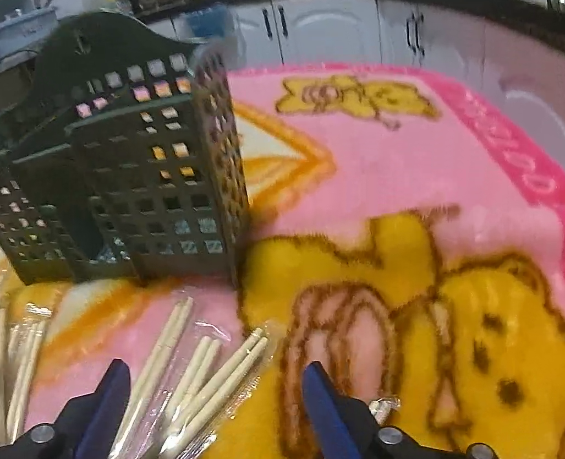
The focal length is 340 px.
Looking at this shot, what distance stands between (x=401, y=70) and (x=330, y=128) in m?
0.323

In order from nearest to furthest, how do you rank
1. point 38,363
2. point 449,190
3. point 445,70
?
point 38,363, point 449,190, point 445,70

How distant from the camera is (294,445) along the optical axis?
11.5 cm

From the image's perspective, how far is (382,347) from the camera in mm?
147

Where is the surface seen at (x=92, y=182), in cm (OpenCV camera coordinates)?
(-9.1, -2.6, 14.6)

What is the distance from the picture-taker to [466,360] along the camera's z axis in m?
0.138

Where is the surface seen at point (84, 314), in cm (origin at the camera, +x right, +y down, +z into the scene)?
(-11.8, 4.9, 17.3)

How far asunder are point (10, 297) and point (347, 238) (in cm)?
23.6

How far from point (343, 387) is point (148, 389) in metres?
0.090

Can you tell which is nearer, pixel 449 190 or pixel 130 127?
pixel 130 127

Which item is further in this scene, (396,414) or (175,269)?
(175,269)

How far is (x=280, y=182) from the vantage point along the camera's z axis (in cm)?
26.1

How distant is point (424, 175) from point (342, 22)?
3.896ft

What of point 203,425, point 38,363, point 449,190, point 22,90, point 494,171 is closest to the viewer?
point 203,425

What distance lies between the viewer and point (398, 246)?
184mm

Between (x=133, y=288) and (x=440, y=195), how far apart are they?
22.5cm

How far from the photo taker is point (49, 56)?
0.163 metres

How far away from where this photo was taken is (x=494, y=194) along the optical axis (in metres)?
0.237

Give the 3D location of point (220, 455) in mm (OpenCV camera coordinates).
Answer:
(-22, 90, 112)

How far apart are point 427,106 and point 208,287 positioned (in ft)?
1.194

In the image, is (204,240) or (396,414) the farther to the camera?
(204,240)

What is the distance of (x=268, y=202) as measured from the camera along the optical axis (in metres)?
0.241

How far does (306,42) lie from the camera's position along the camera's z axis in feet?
3.987
